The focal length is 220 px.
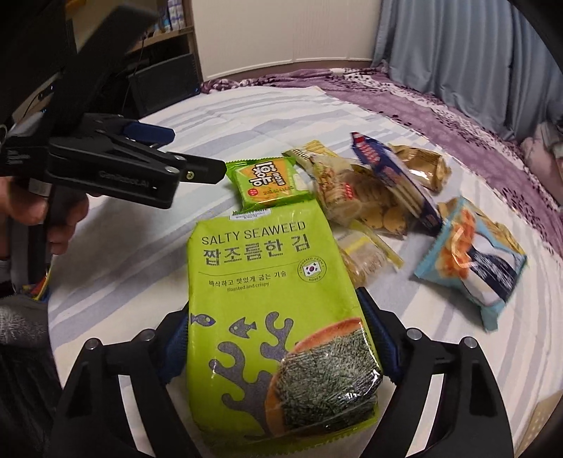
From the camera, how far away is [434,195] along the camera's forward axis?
0.225 m

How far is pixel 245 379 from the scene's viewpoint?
71 mm

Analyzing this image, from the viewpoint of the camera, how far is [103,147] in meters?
0.073

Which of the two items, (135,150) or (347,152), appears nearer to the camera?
(135,150)

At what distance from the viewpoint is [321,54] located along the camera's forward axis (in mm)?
820

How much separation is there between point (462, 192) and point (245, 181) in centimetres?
31.4

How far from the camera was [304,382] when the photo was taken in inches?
2.72

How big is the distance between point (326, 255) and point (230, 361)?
2.68 inches

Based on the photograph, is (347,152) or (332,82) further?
(332,82)

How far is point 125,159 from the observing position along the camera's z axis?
76mm

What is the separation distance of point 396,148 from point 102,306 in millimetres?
382

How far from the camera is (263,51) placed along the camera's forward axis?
0.651 metres

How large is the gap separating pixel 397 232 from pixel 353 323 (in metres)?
0.125

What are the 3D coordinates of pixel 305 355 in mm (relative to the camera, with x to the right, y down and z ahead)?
(10, 50, 77)

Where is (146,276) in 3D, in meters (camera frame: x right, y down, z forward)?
(-0.109, 0.035, 0.149)

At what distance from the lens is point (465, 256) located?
122mm

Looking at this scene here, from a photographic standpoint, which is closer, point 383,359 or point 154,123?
point 383,359
